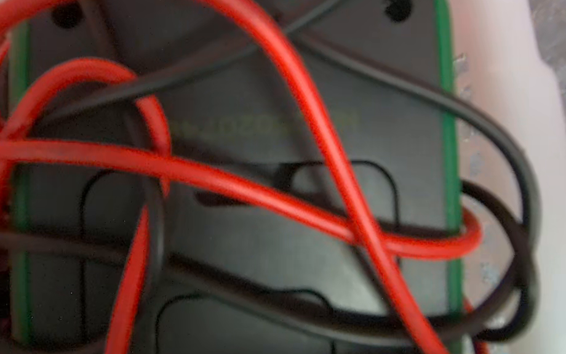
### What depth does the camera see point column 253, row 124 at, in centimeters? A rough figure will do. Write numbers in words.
eight centimetres

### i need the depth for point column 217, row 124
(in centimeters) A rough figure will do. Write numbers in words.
seven centimetres

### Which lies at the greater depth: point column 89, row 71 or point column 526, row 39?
point column 526, row 39

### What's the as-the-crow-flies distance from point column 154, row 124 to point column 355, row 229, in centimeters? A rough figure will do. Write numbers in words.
four centimetres

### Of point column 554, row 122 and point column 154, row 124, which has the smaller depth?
point column 154, row 124

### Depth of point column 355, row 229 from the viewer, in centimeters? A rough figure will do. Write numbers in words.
seven centimetres

